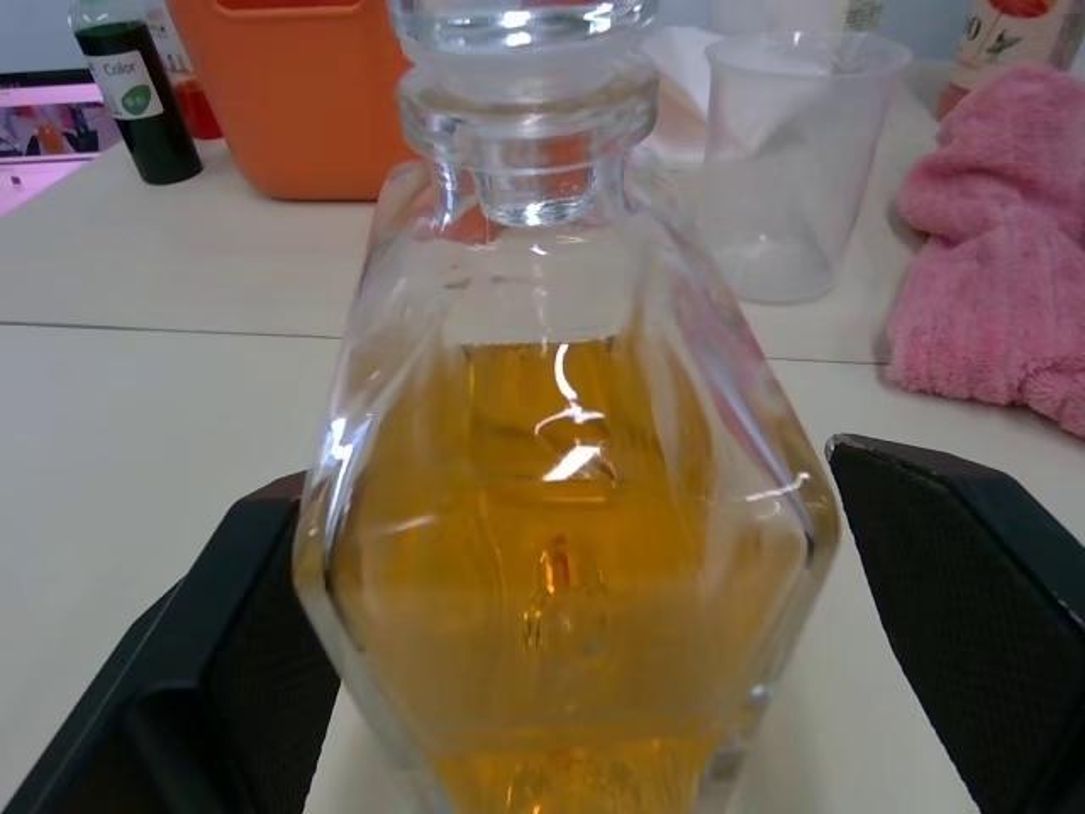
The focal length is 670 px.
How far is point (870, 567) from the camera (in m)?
0.09
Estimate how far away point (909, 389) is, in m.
0.23
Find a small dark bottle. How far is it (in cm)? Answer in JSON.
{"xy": [111, 29], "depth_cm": 37.5}
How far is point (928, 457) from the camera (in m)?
0.08
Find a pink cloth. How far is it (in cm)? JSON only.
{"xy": [989, 317], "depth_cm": 22.8}
